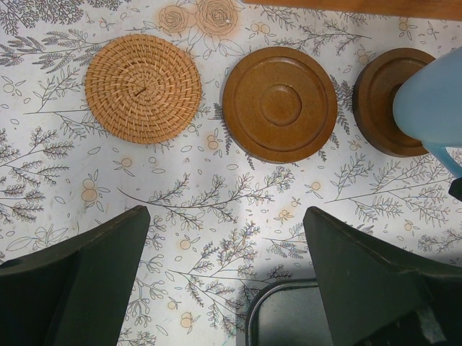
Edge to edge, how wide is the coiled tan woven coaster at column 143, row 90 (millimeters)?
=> Maybe 98 millimeters.
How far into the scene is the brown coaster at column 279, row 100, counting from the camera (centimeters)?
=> Around 26.3 centimeters.
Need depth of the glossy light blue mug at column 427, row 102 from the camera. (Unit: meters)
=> Estimated at 0.218 meters.
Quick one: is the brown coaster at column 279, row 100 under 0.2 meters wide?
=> Yes.
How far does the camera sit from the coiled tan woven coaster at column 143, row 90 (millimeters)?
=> 246 millimeters.
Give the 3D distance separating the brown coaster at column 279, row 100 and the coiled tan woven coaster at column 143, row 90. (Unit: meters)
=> Roughly 0.124 meters.
